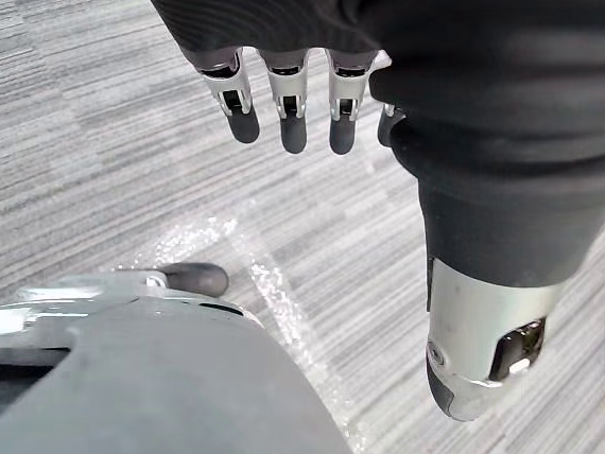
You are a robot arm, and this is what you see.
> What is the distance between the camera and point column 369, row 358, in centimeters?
Roughly 65.0 cm
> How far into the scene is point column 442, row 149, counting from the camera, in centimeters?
Roughly 6.1 cm
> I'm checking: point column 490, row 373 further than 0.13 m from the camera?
No
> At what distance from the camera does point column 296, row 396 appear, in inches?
Roughly 6.4 in
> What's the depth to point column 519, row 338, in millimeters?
Roughly 76 mm
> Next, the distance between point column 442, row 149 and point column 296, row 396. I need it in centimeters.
Roughly 14.7 cm
